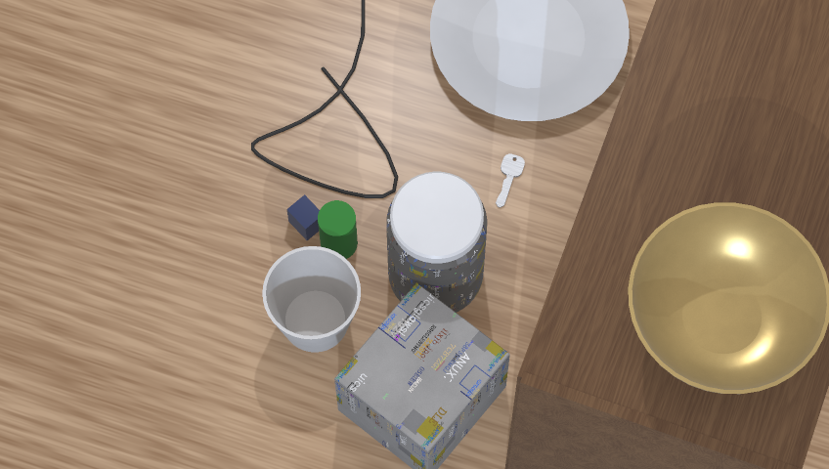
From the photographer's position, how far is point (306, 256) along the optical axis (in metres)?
2.025

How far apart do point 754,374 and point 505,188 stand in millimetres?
432

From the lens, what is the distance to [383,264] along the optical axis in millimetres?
2092

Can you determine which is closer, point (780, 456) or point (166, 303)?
point (780, 456)

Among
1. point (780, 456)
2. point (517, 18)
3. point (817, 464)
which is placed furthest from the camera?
point (517, 18)

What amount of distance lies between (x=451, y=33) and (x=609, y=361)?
1.621ft

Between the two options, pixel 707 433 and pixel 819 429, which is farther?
pixel 819 429

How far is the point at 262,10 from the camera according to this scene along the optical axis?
2.180 m

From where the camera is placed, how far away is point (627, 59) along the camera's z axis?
216.2cm

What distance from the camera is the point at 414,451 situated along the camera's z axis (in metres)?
1.966

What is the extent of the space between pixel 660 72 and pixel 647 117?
0.133 feet

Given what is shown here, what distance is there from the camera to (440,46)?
2.148 metres

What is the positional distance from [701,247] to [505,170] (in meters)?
0.370

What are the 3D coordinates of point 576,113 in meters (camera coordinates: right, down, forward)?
(0.149, -0.111, 2.143)

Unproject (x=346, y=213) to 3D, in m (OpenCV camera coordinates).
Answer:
(-0.059, -0.018, 2.042)

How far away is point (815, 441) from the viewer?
2035mm

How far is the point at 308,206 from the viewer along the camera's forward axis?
2.079m

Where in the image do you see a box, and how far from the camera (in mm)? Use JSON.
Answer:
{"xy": [421, 380], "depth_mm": 1952}
